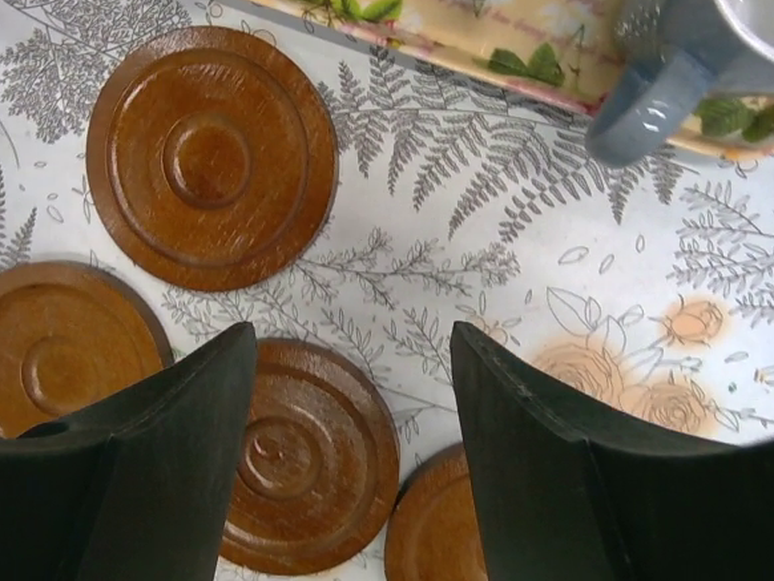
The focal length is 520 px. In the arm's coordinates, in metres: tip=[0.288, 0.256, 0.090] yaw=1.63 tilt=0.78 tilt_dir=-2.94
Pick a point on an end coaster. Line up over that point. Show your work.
End coaster: pixel (53, 335)
Spot straight below the gripper: (380, 294)
Gap right in the picture: about -0.152 m
Gap up in the picture: about -0.022 m
Picture right, in the arm's axes = (cos(yaw), sin(yaw)) = (cos(1.63), sin(1.63)) = (-0.059, 0.998)
Picture up, in the arm's axes = (-sin(yaw), cos(yaw)) = (-0.998, -0.059)
Move = gap right * picture right + gap up * picture up = -0.152 * (-0.059, 0.998) + (-0.022) * (-0.998, -0.059) = (0.031, -0.150) m
Goal = tip + move = (0.288, 0.256) + (0.031, -0.150) = (0.319, 0.106) m
Distance to move = sqrt(0.031^2 + (-0.150)^2) = 0.153 m
Lined up before moving (within 0.02 m)? 0.153 >= 0.02, so no
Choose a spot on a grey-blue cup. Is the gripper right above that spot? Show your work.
Grey-blue cup: pixel (700, 16)
Spot straight below the gripper: (380, 294)
Gap right in the picture: about 0.084 m
Gap up in the picture: about 0.081 m
Picture right, in the arm's axes = (cos(yaw), sin(yaw)) = (cos(1.63), sin(1.63)) = (-0.059, 0.998)
Picture up, in the arm's axes = (-sin(yaw), cos(yaw)) = (-0.998, -0.059)
Move = gap right * picture right + gap up * picture up = 0.084 * (-0.059, 0.998) + 0.081 * (-0.998, -0.059) = (-0.086, 0.079) m
Goal = tip + move = (0.288, 0.256) + (-0.086, 0.079) = (0.202, 0.335) m
Distance to move = sqrt((-0.086)^2 + 0.079^2) = 0.117 m
Lined up (within 0.02 m)? 0.117 >= 0.02, so no
